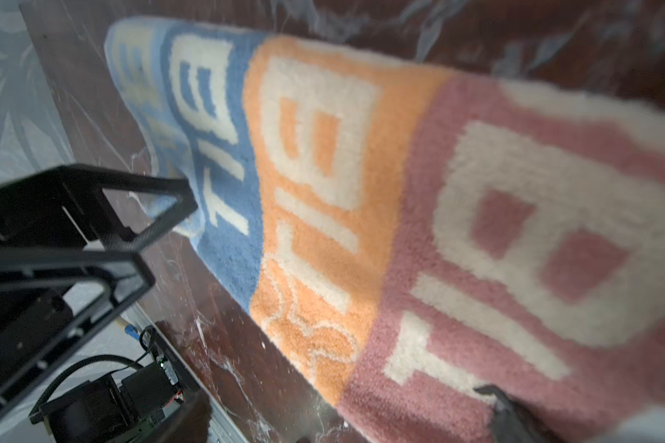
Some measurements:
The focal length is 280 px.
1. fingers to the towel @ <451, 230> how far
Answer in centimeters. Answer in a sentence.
Distance from the claw tips to the towel @ <451, 230> is estimated at 6.4 cm.
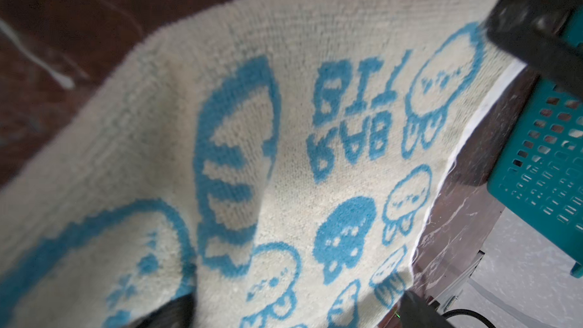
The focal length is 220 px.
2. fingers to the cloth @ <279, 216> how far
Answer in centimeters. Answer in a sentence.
Distance from the claw tips to the cloth @ <279, 216> is estimated at 3.6 cm.
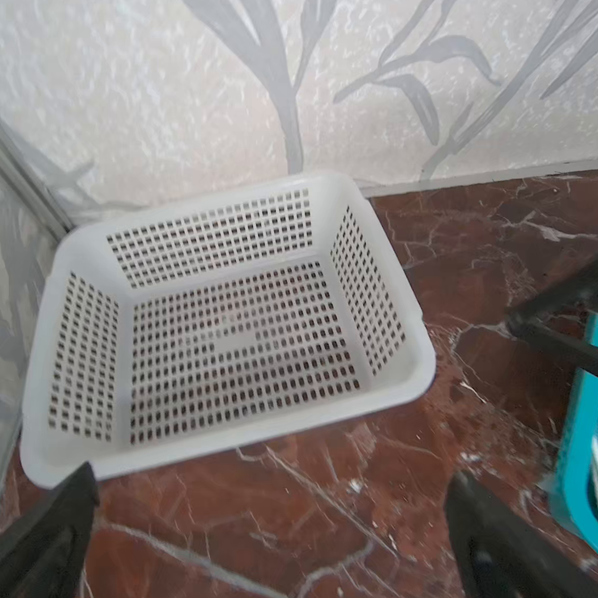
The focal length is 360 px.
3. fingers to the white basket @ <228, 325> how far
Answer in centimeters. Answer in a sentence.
Distance from the claw tips to the white basket @ <228, 325> is estimated at 35.7 cm.
